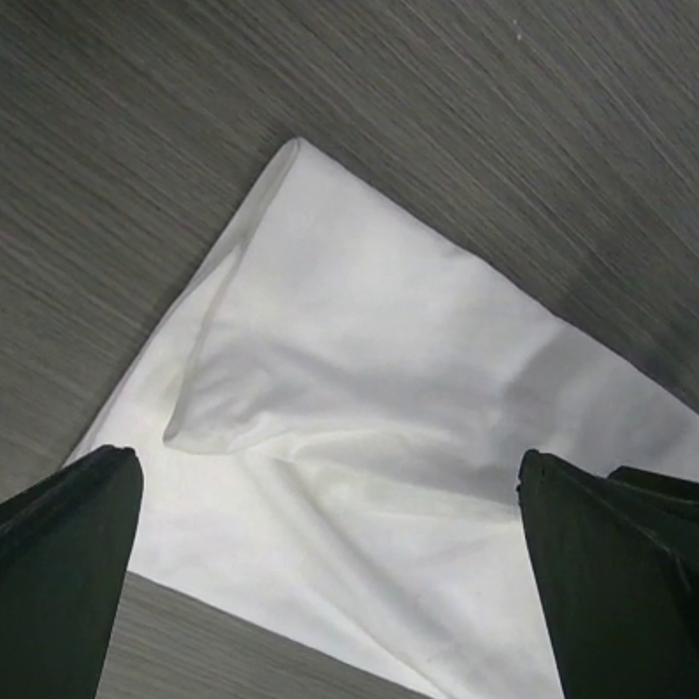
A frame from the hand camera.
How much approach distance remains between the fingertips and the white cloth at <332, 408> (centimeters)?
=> Approx. 11 cm.
